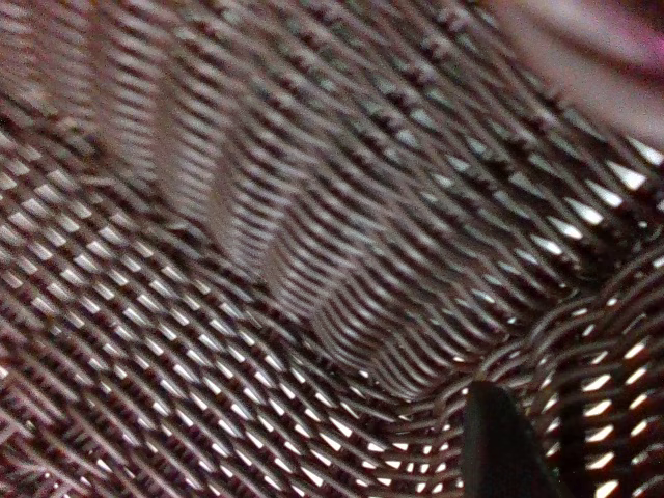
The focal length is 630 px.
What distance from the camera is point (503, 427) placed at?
10.4cm

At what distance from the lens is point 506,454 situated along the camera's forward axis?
9.6 centimetres

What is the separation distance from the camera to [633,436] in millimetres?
123

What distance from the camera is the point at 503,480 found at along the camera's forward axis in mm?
90

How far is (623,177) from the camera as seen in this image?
0.509ft

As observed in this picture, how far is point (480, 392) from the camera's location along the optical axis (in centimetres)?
12.2

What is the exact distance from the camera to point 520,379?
0.160 m

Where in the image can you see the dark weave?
[259, 259]

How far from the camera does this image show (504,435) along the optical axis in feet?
0.335
